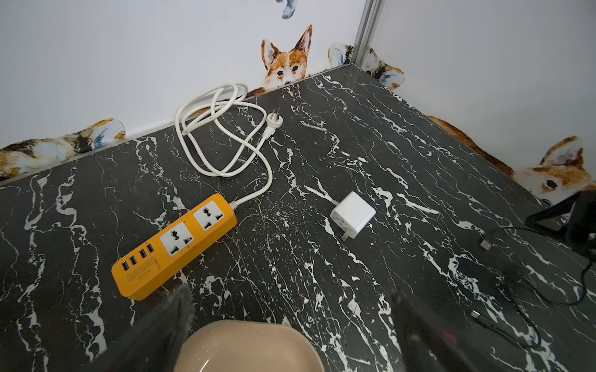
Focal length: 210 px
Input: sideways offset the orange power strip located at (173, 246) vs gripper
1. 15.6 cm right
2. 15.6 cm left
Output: 2
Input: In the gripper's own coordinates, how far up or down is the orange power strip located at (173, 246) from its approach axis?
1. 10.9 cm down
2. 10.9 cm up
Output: 1
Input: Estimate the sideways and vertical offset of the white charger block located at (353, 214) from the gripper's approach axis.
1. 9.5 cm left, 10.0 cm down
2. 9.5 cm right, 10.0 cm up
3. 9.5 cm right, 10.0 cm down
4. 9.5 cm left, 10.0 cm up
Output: 3
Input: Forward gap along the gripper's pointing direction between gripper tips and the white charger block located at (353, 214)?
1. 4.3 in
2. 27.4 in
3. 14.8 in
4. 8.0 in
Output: 4
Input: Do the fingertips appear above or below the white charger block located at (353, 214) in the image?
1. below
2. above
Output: 1
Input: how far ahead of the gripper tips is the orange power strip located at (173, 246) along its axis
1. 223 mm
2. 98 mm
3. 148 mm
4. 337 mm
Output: 3
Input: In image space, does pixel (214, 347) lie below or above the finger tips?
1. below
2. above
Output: 1
